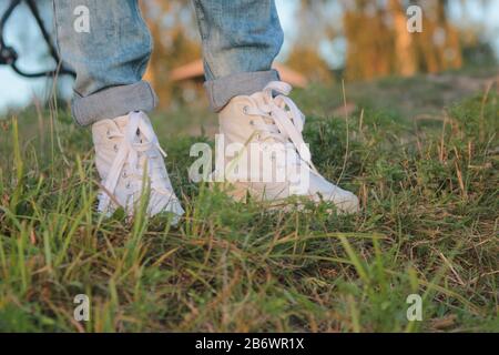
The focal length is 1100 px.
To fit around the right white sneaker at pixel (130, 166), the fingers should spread 0.11 metres.
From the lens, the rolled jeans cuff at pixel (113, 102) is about 1.81 metres away.
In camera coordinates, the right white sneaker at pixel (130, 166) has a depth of 1.79 metres.
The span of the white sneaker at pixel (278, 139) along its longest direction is 0.27 metres.
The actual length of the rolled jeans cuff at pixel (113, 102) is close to 0.14 metres.
